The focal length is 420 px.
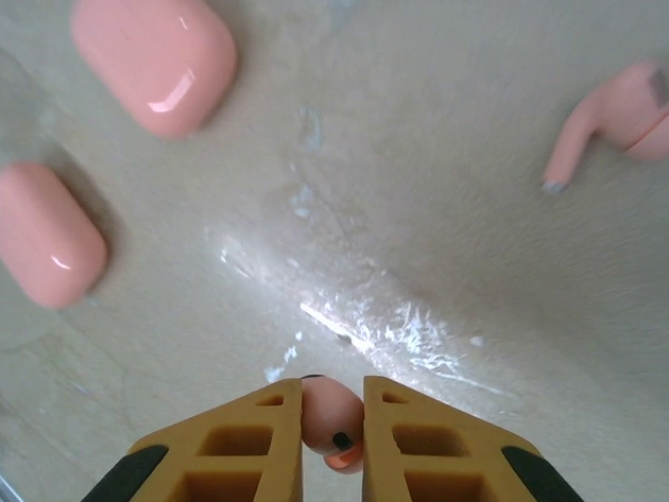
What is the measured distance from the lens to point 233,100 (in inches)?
5.64

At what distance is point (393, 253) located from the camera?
5.18 inches

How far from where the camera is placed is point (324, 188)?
0.448ft

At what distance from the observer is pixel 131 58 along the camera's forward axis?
13.4cm

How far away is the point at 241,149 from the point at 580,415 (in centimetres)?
13.4

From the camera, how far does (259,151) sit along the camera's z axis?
0.469 feet

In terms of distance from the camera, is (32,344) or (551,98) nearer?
(551,98)

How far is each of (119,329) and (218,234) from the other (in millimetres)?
72

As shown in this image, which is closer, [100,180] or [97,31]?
[97,31]

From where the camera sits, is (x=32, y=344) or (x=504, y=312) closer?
(x=504, y=312)

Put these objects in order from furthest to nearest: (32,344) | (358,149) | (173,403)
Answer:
(32,344) → (173,403) → (358,149)

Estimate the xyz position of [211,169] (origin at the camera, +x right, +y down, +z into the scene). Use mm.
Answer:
(-45, -30, 151)

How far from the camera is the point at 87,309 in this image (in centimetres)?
18.9

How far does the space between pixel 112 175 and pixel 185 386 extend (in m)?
0.093

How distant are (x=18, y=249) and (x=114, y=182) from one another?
48 millimetres

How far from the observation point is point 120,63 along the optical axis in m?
0.136

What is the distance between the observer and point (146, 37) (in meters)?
0.131

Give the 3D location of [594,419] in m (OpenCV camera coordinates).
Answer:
(0.073, 0.048, 0.118)

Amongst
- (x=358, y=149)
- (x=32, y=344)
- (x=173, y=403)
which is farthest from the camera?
(x=32, y=344)

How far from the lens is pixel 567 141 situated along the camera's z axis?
10.6cm

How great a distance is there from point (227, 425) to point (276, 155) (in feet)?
0.305

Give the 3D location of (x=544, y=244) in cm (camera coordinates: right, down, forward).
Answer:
(5.8, -0.2, 11.5)

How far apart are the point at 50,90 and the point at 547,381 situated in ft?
0.715
